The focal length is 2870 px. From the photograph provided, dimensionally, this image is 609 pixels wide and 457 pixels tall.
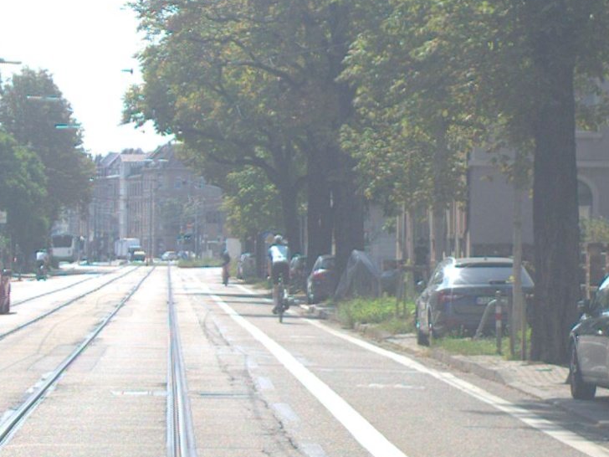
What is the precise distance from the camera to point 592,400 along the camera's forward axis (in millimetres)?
29359

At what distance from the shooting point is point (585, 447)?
23.2m

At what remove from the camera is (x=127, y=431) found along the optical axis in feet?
76.4

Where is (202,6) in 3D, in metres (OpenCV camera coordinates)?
(-2.77, -5.98, 77.74)

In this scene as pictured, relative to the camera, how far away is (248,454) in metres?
21.1

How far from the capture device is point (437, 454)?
2177 cm

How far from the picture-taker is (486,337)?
41929 millimetres

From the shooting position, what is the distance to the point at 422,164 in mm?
60581

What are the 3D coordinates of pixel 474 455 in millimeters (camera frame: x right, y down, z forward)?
(1294, 1712, 21825)

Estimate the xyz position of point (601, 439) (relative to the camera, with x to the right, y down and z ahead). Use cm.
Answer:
(251, 177, 2440)

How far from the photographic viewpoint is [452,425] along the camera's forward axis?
83.4 ft

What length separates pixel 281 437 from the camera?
913 inches
